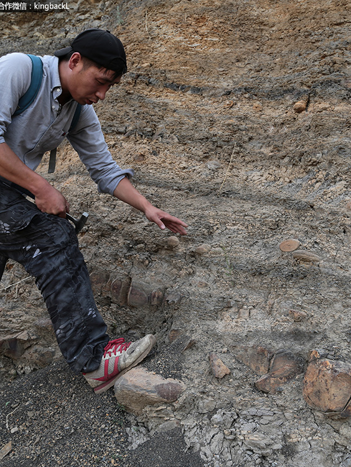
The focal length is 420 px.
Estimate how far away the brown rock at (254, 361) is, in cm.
191.9
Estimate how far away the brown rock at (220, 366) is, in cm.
188.7
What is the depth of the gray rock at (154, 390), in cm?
181.0
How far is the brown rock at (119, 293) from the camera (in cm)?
240.0
